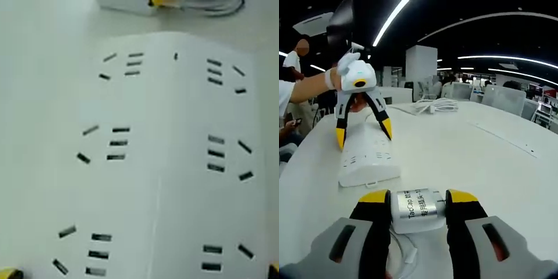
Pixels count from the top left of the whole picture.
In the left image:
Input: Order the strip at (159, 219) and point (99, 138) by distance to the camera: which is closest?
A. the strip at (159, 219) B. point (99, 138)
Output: A
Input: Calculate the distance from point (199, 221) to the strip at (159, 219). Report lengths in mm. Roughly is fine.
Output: 15 mm.
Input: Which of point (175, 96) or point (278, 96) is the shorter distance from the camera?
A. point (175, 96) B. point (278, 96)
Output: A
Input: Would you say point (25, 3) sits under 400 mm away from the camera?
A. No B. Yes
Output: B
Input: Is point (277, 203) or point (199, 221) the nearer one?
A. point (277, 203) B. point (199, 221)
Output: B
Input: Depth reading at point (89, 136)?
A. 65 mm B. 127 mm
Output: B
